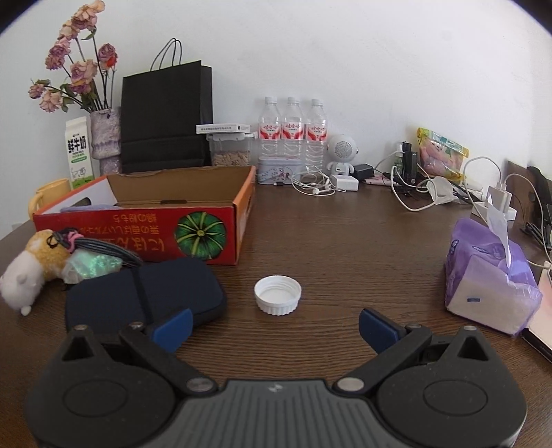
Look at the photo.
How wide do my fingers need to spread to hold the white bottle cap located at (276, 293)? 4.0 cm
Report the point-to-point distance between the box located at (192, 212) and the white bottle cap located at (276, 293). 11.9 cm
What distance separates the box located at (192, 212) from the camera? 25.3 cm
